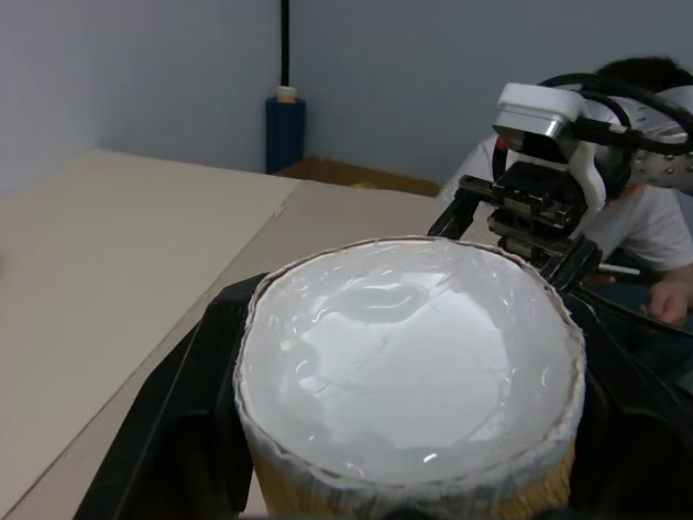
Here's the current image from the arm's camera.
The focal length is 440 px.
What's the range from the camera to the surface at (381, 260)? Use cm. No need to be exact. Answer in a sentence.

Looking through the camera, the surface at (381, 260) is about 8 centimetres away.

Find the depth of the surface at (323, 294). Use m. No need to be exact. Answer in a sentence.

The camera sees the surface at (323, 294) at a depth of 0.07 metres.

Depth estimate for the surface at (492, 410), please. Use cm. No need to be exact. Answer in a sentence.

The distance from the camera to the surface at (492, 410) is 6 centimetres.

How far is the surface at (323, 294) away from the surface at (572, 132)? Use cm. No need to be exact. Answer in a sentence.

The Euclidean distance from the surface at (323, 294) to the surface at (572, 132) measures 18 centimetres.

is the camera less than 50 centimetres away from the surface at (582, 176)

yes

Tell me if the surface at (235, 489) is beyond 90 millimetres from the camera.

no

